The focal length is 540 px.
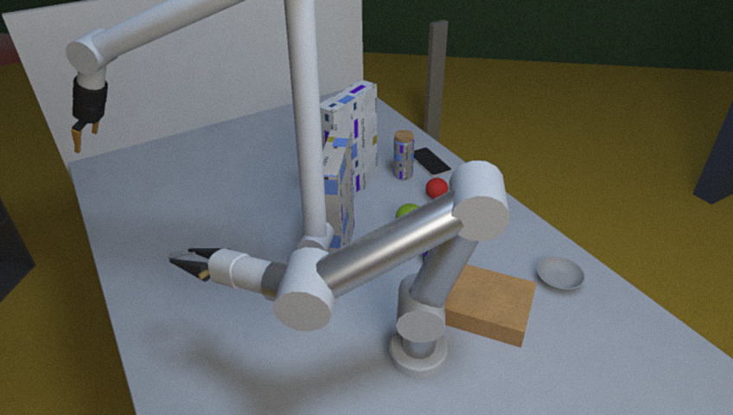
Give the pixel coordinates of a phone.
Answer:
[430, 162]

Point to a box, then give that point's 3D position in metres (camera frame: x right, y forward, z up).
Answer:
(339, 187), at (-0.061, 1.212, 0.045)

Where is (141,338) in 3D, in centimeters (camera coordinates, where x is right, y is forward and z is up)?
(-50.1, 121.1, -29.1)

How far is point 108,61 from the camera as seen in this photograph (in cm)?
102.4

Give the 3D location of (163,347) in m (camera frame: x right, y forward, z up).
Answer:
(-0.444, 1.191, -0.306)

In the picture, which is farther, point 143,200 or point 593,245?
point 593,245

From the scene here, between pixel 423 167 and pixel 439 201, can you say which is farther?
pixel 423 167

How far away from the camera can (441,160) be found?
5.761ft

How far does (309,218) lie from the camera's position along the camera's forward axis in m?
1.122

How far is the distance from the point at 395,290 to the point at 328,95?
3.553 feet

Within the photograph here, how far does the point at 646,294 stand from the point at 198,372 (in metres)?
2.087

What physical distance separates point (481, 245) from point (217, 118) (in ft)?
3.585

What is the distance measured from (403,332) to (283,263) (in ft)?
0.959

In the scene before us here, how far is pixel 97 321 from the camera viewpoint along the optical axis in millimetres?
2380

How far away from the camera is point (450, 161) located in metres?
1.766

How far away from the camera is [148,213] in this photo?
157.2 cm

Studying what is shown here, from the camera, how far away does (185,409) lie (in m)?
1.071

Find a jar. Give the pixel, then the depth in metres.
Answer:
(403, 155), 1.621 metres

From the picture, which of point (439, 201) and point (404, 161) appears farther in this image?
point (404, 161)

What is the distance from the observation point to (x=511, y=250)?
142.3 cm
